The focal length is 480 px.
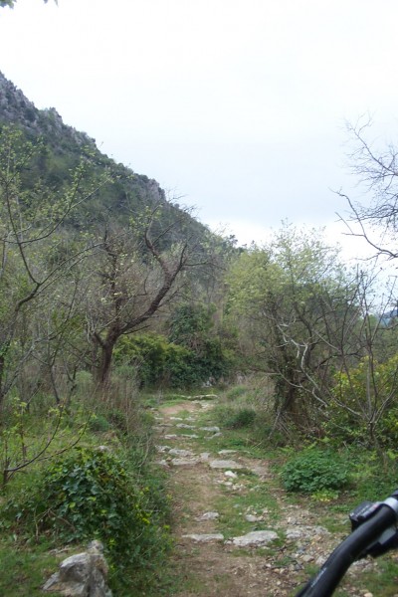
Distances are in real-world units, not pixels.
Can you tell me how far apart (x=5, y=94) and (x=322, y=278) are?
42859 mm

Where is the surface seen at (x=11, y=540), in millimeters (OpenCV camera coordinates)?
(-1487, 1921, 3791)

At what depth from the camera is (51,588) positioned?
10.4ft

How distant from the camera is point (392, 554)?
13.8ft

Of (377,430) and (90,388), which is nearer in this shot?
(377,430)

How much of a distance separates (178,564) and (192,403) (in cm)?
1181

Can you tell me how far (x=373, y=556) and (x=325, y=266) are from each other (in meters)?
12.0

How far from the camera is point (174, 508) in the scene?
20.4 ft

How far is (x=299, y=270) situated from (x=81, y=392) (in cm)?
594

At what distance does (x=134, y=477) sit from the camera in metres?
5.71

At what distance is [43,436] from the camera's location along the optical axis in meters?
5.96

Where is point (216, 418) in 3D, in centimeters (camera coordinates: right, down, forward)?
(45, 311, 1242)

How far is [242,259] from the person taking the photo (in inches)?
711

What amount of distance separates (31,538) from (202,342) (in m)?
16.9

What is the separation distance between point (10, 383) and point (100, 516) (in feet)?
7.64

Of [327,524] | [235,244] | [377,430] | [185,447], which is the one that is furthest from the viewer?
[235,244]

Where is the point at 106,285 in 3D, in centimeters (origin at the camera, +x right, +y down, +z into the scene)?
(-208, -30, 1080)

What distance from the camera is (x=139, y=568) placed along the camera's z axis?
13.3 feet

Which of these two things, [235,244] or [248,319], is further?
[235,244]

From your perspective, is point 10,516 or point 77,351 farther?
point 77,351

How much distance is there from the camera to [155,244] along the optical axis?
12500 mm

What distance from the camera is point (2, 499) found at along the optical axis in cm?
441

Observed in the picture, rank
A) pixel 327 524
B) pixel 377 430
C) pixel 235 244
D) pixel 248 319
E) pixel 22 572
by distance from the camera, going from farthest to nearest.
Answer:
pixel 235 244
pixel 248 319
pixel 377 430
pixel 327 524
pixel 22 572
